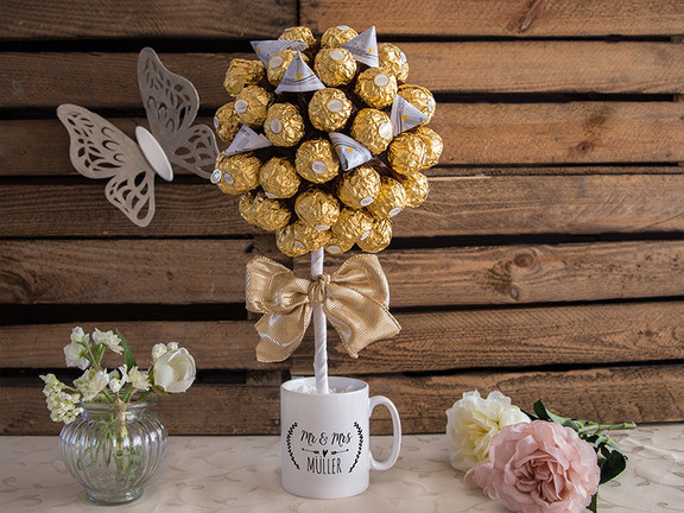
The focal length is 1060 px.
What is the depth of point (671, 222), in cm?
109.3
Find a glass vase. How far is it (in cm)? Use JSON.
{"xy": [114, 449], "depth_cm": 87.7}
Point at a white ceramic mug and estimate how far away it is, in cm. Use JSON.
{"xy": [330, 437], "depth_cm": 90.1}
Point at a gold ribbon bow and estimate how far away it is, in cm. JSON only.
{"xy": [336, 297], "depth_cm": 91.5}
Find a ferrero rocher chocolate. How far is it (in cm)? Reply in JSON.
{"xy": [236, 172], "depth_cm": 86.4}
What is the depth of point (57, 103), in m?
1.046
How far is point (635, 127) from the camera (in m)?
1.083
